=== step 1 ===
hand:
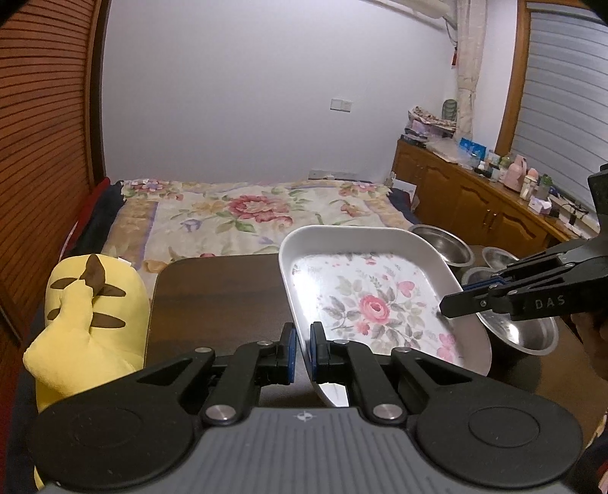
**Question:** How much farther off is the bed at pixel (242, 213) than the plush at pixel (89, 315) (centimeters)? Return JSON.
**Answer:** {"result_cm": 78.4}

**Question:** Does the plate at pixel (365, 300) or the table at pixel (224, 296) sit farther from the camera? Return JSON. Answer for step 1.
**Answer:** {"result": "table"}

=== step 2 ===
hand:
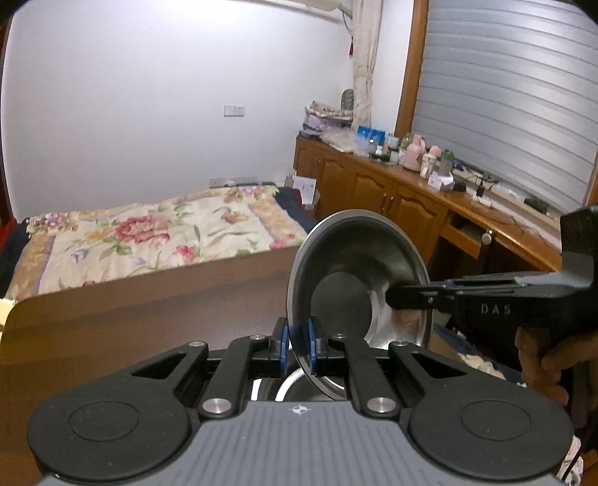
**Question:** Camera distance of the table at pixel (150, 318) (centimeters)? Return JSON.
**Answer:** {"result_cm": 35.5}

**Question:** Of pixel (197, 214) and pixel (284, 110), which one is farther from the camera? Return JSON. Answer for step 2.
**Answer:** {"result": "pixel (284, 110)"}

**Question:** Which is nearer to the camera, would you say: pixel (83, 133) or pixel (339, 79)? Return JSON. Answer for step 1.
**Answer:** {"result": "pixel (83, 133)"}

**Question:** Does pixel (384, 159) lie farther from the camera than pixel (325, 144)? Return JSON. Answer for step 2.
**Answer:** {"result": false}

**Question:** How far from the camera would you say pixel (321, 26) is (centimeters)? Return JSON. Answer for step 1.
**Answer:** {"result_cm": 153.0}

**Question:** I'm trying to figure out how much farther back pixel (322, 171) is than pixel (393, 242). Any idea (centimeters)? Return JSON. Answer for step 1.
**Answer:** {"result_cm": 202.0}

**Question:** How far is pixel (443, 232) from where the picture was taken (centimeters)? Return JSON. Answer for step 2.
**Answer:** {"result_cm": 128.4}

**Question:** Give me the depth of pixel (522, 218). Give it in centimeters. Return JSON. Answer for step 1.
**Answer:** {"result_cm": 120.2}

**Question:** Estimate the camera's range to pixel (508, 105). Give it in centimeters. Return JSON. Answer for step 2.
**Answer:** {"result_cm": 112.0}

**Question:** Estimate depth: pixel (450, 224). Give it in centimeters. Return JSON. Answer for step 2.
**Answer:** {"result_cm": 125.2}

